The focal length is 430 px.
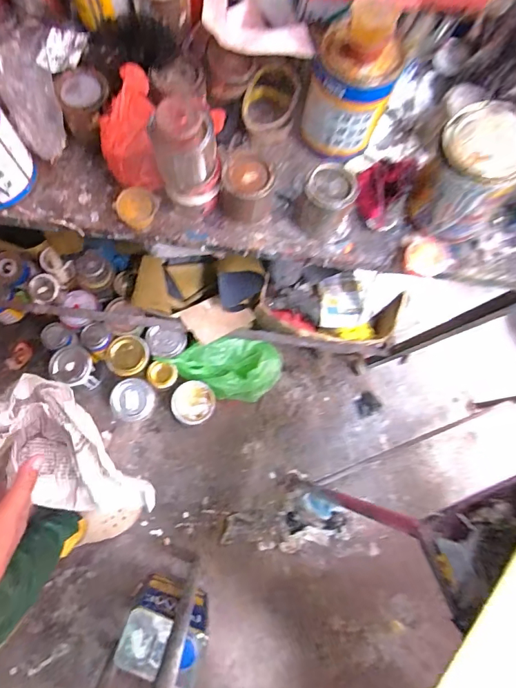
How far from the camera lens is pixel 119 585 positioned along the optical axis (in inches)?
42.58

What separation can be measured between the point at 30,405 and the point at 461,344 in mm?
1269

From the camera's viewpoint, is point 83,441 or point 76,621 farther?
point 76,621

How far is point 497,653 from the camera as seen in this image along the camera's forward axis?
42.8 cm

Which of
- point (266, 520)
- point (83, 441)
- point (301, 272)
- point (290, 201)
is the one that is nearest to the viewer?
point (83, 441)

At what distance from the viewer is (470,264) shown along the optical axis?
599mm

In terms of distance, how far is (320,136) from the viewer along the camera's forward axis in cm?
57.9

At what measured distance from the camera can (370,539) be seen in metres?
1.168

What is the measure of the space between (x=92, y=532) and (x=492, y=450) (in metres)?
1.045

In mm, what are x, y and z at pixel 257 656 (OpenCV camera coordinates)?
(-5, 727, 1077)

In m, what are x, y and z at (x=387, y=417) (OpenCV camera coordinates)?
(0.359, 0.200, 1.253)

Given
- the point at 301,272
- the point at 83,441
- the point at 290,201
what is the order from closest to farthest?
the point at 83,441, the point at 290,201, the point at 301,272

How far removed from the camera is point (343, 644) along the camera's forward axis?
1144 mm

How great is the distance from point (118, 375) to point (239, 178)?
0.721 metres

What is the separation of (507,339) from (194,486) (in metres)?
1.010

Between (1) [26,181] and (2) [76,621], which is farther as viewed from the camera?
(2) [76,621]

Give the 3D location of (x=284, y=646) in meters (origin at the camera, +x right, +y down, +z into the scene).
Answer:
(0.058, 0.710, 1.088)

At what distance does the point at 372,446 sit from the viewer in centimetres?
122.5

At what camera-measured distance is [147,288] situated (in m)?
1.051

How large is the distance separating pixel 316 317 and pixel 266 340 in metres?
0.143

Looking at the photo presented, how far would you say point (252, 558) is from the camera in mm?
1123

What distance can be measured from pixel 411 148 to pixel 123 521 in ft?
3.310

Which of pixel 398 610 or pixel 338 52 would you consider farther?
pixel 398 610
